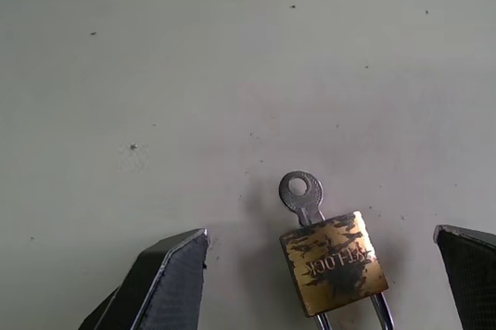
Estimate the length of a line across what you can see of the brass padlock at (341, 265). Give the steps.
Real size ≈ 2.3 cm
Edges: (295, 283), (375, 253)
Size in the image = sqrt((375 - 295)^2 + (283 - 253)^2) = 85 px
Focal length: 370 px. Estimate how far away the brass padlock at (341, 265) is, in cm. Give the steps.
Distance = focal length * real size / size in the image = 370 * 2.3 / 85 = 10.0 cm
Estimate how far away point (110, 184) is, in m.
0.107
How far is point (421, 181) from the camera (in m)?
0.122
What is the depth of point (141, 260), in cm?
7.3
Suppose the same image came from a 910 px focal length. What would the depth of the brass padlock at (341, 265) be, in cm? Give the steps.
Distance = focal length * real size / size in the image = 910 * 2.3 / 85 = 24.6 cm
